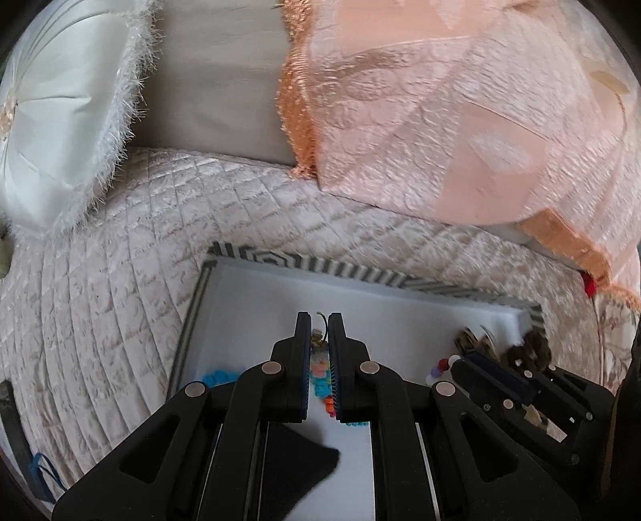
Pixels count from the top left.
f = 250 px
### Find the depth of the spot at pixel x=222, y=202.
About 0.239 m.

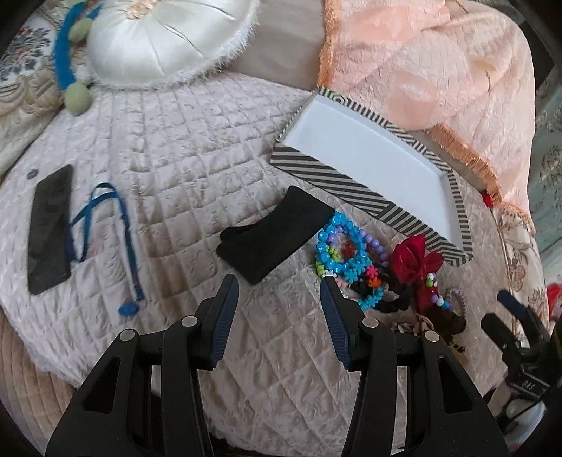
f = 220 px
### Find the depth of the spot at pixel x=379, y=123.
About 0.347 m.

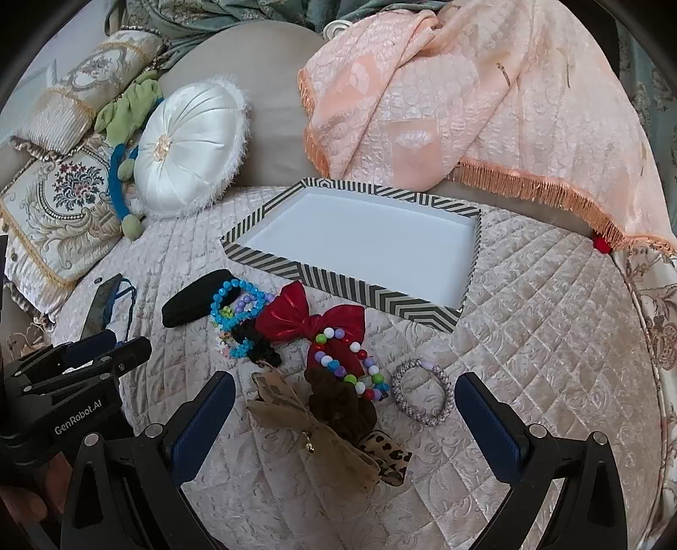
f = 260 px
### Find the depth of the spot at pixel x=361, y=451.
About 0.150 m.

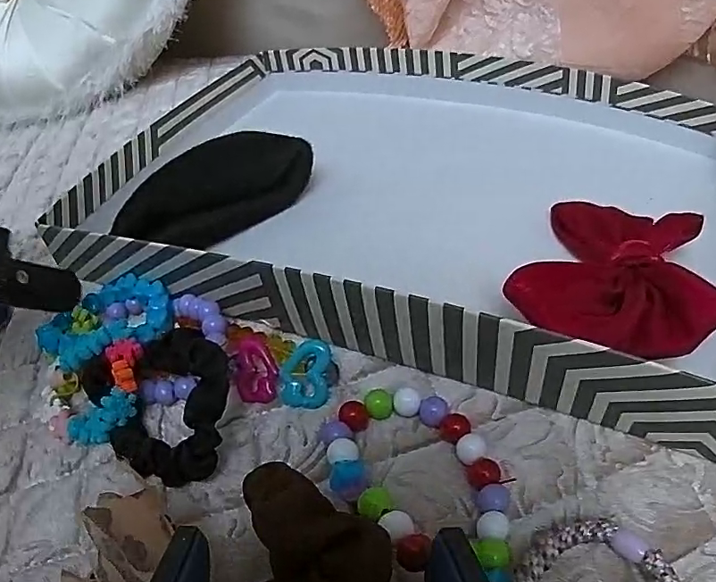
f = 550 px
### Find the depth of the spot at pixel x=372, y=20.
About 0.495 m.

